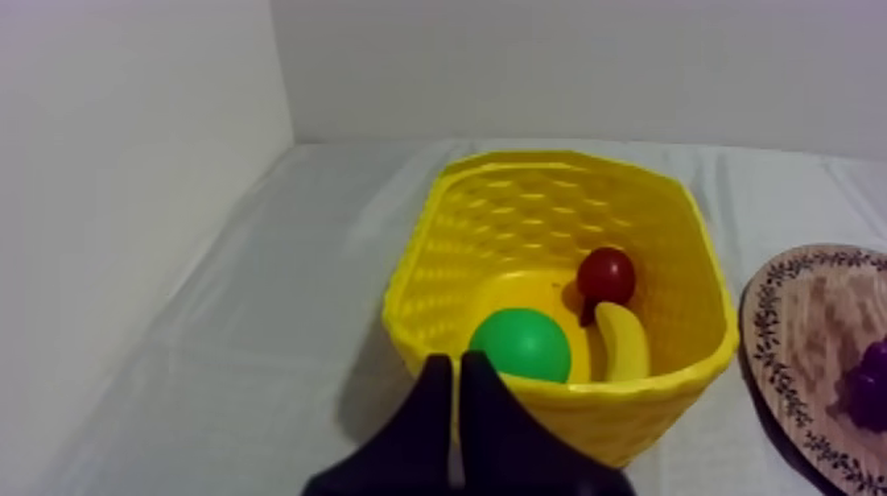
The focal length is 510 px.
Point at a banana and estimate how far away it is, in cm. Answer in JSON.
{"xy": [623, 342], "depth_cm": 33.6}
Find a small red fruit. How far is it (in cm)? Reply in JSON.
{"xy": [606, 275], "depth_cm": 37.5}
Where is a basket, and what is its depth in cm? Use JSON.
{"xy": [568, 165], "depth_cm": 39.1}
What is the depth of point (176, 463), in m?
0.317
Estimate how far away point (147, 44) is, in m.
0.414
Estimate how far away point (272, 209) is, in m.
0.592
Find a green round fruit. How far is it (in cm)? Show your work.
Position in the image: (524, 344)
Edge pixels: (474, 333), (570, 351)
Size in the image = √((570 − 474)² + (351 − 333)²) = 98 px
Physical size ≈ 6.4 cm
Depth = focal length × physical size / size in the image = 510 × 6.4 / 98 = 33.3 cm
